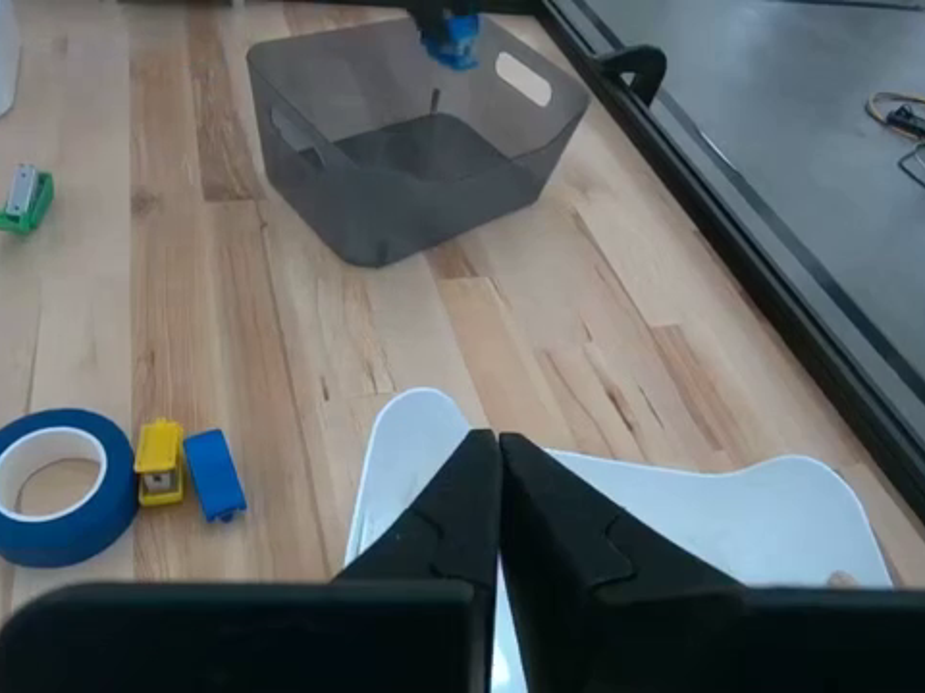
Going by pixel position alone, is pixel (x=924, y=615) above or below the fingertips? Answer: below
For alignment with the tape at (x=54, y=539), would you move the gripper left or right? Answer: left
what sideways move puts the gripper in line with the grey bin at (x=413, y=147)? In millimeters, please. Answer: left: 30
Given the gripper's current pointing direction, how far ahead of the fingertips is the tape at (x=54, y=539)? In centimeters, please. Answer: 10.2
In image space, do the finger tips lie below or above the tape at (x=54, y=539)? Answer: above
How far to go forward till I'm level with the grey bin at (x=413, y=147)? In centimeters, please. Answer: 41.0
